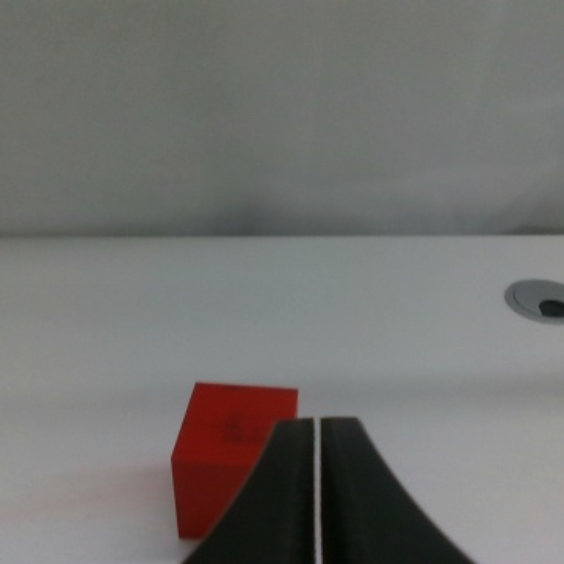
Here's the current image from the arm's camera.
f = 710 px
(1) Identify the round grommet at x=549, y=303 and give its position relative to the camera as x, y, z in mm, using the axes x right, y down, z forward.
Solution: (190, 13, 505)
